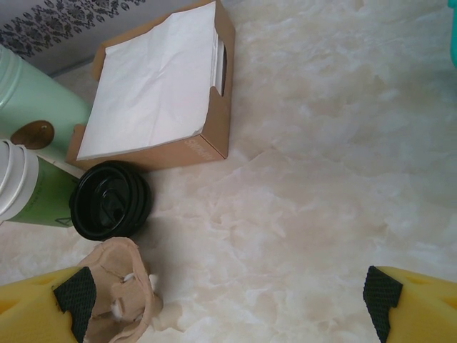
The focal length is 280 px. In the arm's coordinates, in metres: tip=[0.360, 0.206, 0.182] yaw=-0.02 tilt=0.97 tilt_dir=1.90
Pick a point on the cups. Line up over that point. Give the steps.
Cups: at (28, 193)
Going straight down, the gripper lands at: (321, 294)
Gap right in the image ≈ -0.276 m
Gap up in the image ≈ 0.102 m
Image right, in the arm's axes = (cos(yaw), sin(yaw)) = (cos(-0.02), sin(-0.02)) = (1.000, -0.020)
Image up, in the arm's axes = (-sin(yaw), cos(yaw)) = (0.020, 1.000)
Move = gap right · image right + gap up · image up = -0.276 · (1.000, -0.020) + 0.102 · (0.020, 1.000) = (-0.274, 0.108) m
Target = tip + move = (0.360, 0.206) + (-0.274, 0.108) = (0.086, 0.314) m
Distance to move = √((-0.274)² + 0.108²) = 0.295 m
Lined up to begin with (within 0.02 m)? 0.295 ≥ 0.02, so no
